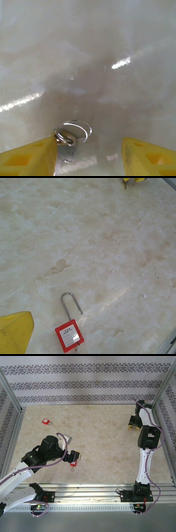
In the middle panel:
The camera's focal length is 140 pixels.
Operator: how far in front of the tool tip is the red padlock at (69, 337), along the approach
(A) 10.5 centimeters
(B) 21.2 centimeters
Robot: (A)
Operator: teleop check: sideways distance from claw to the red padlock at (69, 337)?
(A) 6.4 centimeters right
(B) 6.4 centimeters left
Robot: (B)
